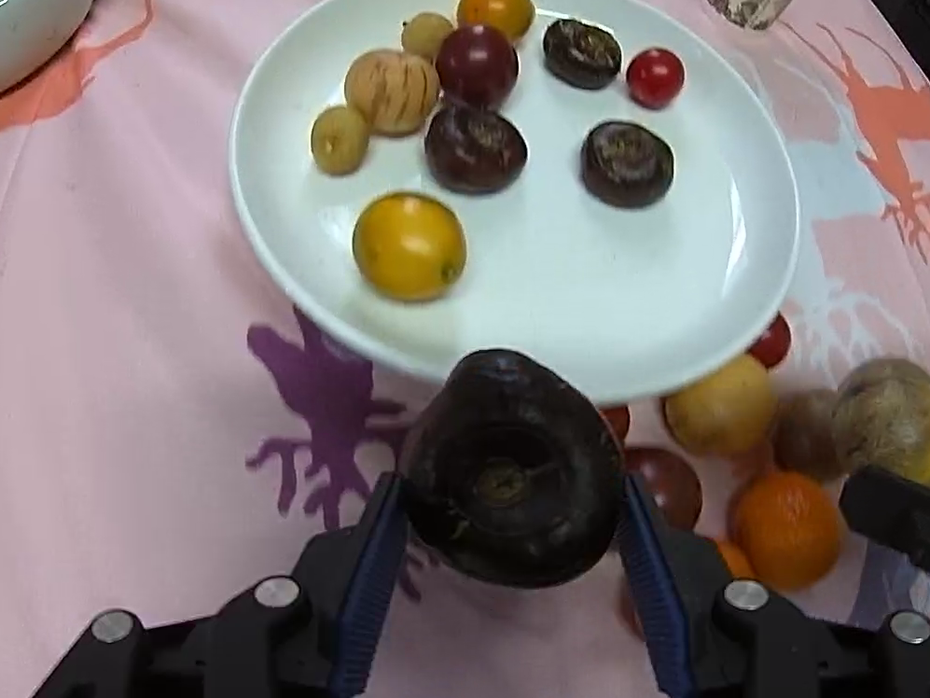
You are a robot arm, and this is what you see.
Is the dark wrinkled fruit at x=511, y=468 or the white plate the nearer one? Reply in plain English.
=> the dark wrinkled fruit
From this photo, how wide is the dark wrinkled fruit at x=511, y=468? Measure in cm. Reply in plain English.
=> I'd estimate 4.6 centimeters.
